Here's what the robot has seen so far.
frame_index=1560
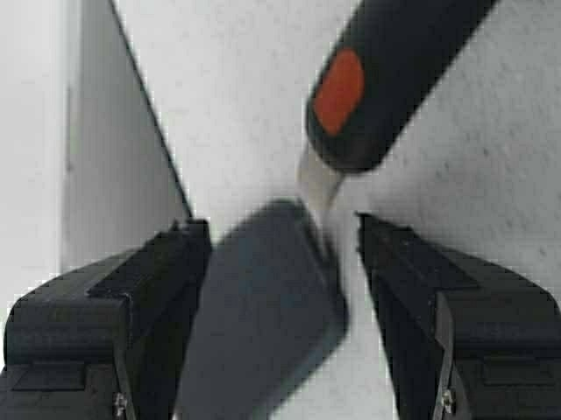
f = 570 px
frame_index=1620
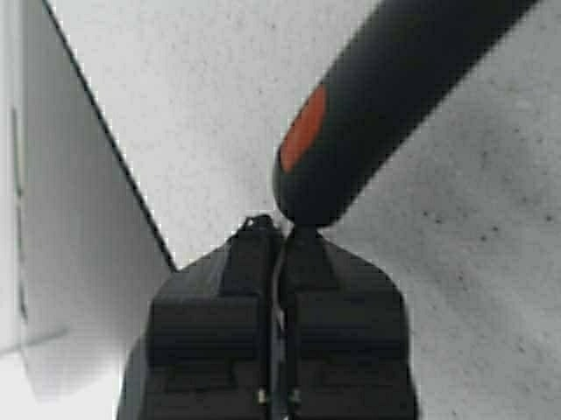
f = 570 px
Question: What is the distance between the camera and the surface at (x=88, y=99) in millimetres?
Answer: approximately 207mm

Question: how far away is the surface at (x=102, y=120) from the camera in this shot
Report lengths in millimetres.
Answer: approximately 204mm

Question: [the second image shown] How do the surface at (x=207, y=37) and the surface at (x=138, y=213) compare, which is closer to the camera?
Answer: the surface at (x=207, y=37)

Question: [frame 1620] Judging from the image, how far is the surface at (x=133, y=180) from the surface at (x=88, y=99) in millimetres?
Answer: approximately 39mm

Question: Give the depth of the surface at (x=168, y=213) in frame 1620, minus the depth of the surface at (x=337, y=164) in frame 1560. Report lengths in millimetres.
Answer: 63mm

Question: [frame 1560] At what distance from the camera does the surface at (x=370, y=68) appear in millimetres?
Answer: approximately 115mm

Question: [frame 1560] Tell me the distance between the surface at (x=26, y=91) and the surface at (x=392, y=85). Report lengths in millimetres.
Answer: approximately 489mm

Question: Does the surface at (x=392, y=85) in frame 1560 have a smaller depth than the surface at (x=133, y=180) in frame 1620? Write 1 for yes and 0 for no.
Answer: 1

